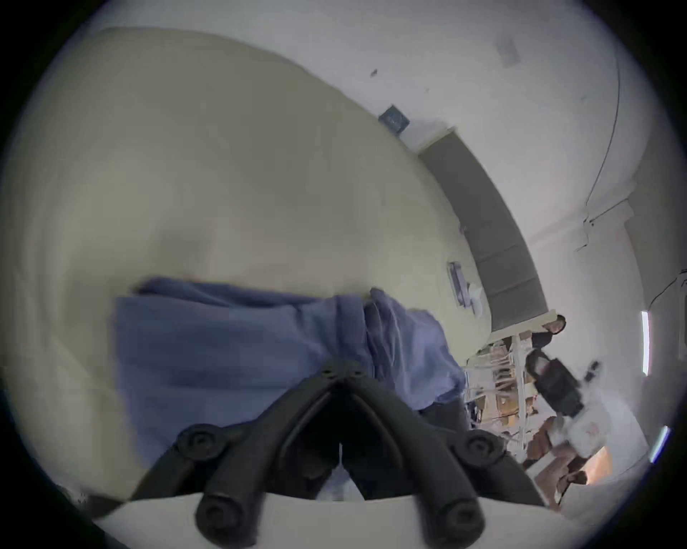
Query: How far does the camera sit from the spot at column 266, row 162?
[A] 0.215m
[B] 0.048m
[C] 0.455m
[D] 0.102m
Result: A
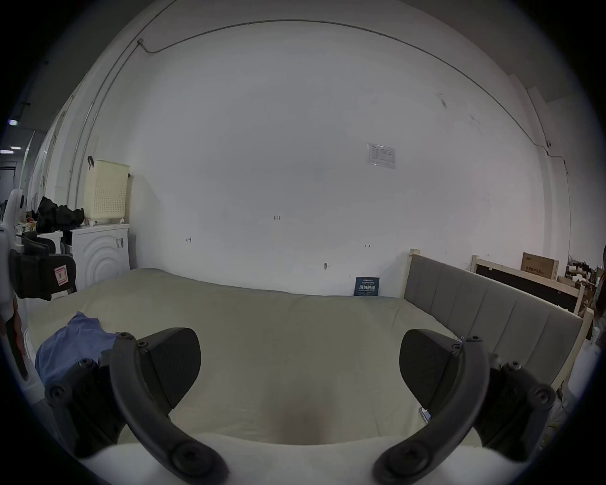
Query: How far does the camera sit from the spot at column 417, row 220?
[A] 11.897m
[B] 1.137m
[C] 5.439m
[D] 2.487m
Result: B
